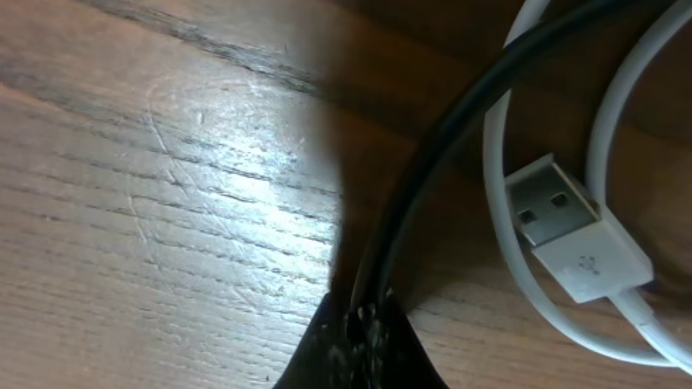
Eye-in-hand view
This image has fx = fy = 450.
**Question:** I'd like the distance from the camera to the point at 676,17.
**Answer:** 2.4 inches

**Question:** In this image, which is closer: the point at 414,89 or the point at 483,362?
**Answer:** the point at 414,89

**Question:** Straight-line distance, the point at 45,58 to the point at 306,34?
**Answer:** 1.8 inches

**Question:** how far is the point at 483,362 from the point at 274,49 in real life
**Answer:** 3.3 inches

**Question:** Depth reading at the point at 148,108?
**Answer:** 3.1 inches

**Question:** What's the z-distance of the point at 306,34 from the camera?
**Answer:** 2.7 inches

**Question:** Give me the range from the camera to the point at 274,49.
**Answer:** 2.8 inches

